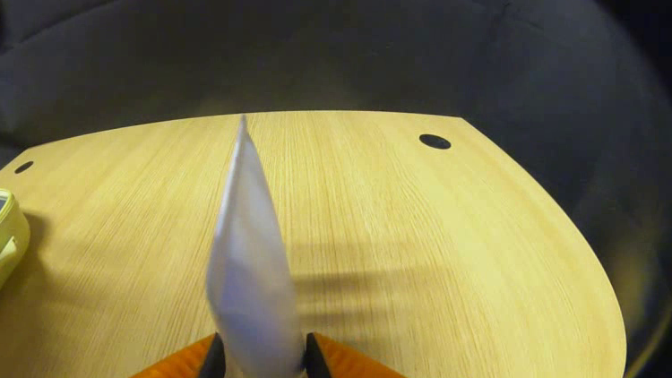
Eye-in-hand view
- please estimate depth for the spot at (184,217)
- around 26.5 centimetres
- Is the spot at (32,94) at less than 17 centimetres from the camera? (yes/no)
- no
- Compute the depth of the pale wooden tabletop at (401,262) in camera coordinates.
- around 24.8 centimetres
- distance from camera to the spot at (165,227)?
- around 24.8 centimetres
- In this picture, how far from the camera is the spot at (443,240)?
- around 27.7 centimetres
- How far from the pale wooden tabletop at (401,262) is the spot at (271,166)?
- around 21.3 centimetres
